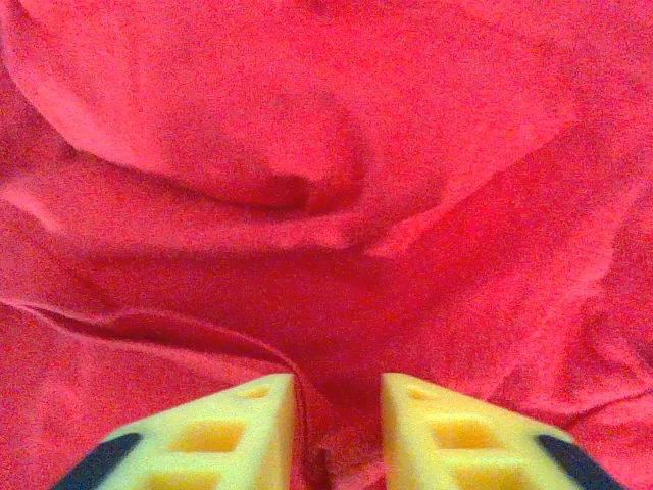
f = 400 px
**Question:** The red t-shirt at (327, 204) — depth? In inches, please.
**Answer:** 5.0

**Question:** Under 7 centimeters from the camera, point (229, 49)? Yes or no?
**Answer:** No.

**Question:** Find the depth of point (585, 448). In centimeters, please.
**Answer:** 11.1

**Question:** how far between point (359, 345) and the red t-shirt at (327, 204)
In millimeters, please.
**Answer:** 45

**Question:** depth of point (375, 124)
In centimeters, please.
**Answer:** 12.7

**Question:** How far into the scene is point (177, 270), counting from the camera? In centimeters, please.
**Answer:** 13.3

